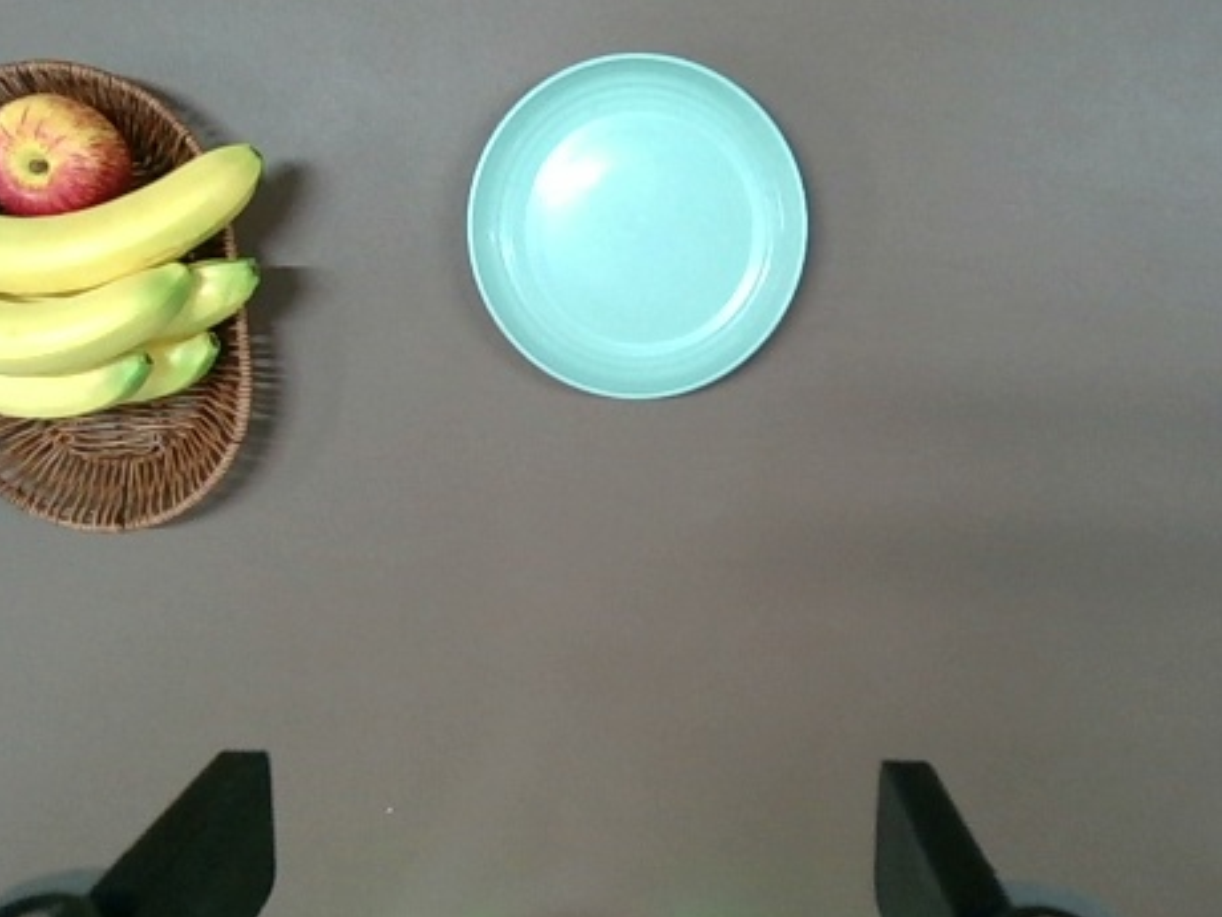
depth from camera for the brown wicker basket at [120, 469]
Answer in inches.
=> Somewhere near 25.7 inches.
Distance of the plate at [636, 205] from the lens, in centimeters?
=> It's about 61.9 centimeters away.
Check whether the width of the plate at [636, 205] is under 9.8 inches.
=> yes
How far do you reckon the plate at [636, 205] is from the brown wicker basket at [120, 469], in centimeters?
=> My estimate is 36.7 centimeters.
